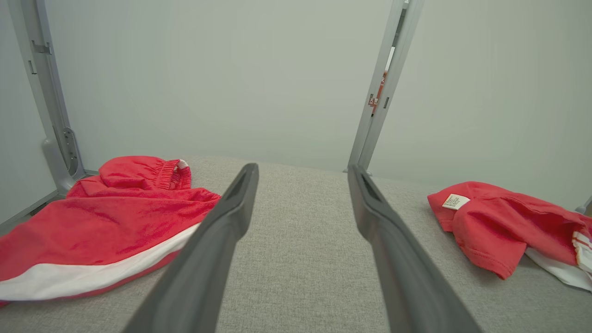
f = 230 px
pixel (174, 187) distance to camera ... 0.323 meters
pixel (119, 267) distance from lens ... 0.205 meters
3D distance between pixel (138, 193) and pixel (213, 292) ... 0.240 meters
